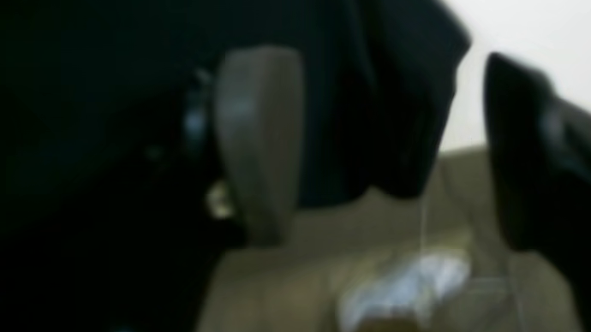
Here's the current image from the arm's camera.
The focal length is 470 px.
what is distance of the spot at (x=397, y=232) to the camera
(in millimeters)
roughly 1013mm
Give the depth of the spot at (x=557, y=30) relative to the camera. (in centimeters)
roughly 13.6cm
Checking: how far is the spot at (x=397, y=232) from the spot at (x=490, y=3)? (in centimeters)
roughly 91.6cm
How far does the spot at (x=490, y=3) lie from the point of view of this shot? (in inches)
roughly 5.2in
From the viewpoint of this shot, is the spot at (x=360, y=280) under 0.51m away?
no
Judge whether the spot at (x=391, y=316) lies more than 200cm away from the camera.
no
